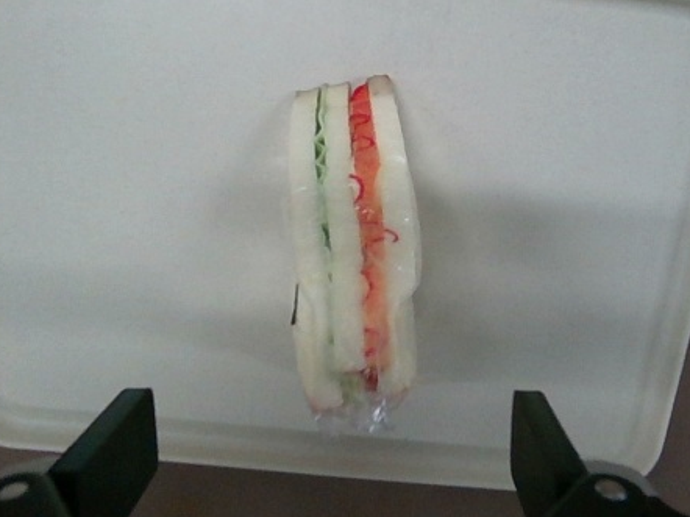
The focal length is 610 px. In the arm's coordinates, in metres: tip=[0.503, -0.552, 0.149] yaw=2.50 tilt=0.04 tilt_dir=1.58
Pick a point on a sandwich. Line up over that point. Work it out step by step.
Sandwich: pixel (352, 241)
Where the gripper would land: (347, 301)
Offset right in the picture ≈ 0.003 m
Offset up in the picture ≈ 0.023 m
Picture right, in the arm's axes = (cos(yaw), sin(yaw)) = (cos(2.50), sin(2.50)) = (-0.801, 0.598)
Picture up, in the arm's axes = (-sin(yaw), cos(yaw)) = (-0.598, -0.801)
Move = offset right * picture right + offset up * picture up = 0.003 * (-0.801, 0.598) + 0.023 * (-0.598, -0.801) = (-0.016, -0.017) m
Goal = tip + move = (0.503, -0.552) + (-0.016, -0.017) = (0.487, -0.569) m
Length of the move = sqrt((-0.016)^2 + (-0.017)^2) = 0.023 m
Lined up before the move (within 0.02 m)? 0.023 >= 0.02, so no
